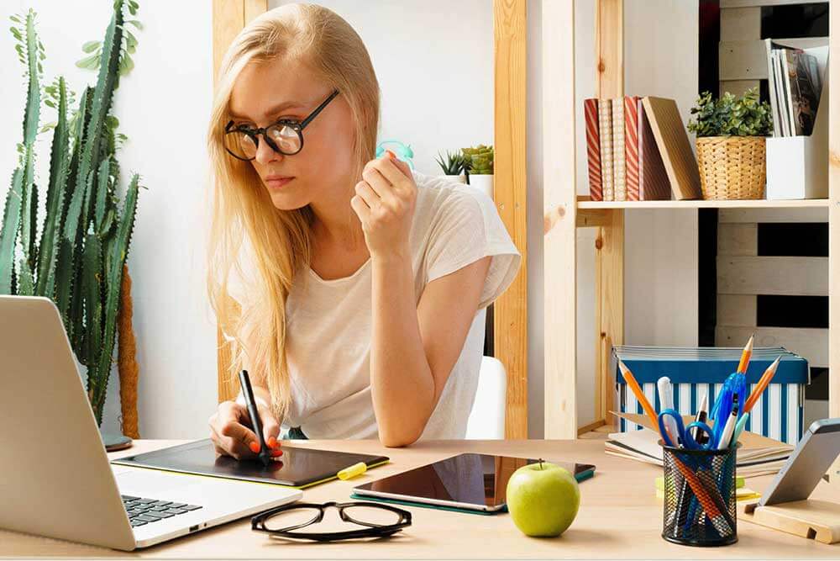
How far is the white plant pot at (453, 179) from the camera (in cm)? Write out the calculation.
Edges: (442, 177), (466, 179)
Real size across the line of sight ≈ 5.3 cm
Size in the image = sqrt((466 - 442)^2 + (179 - 177)^2) = 24 px
Focal length ≈ 1850 px
Depth = focal length * real size / size in the image = 1850 * 5.3 / 24 = 408.5 cm
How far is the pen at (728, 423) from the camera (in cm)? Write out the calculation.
Edges: (734, 403), (717, 449)
Real size across the line of sight ≈ 5.2 cm
Size in the image = sqrt((734 - 717)^2 + (449 - 403)^2) = 49 px
Depth = focal length * real size / size in the image = 1850 * 5.2 / 49 = 196.3 cm
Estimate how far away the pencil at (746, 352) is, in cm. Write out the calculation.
Edges: (753, 335), (741, 373)
Real size across the line of sight ≈ 4.4 cm
Size in the image = sqrt((753 - 741)^2 + (373 - 335)^2) = 40 px
Depth = focal length * real size / size in the image = 1850 * 4.4 / 40 = 203.5 cm
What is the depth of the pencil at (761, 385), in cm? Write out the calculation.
Edges: (779, 358), (743, 413)
Real size across the line of sight ≈ 7.3 cm
Size in the image = sqrt((779 - 743)^2 + (413 - 358)^2) = 66 px
Depth = focal length * real size / size in the image = 1850 * 7.3 / 66 = 204.6 cm
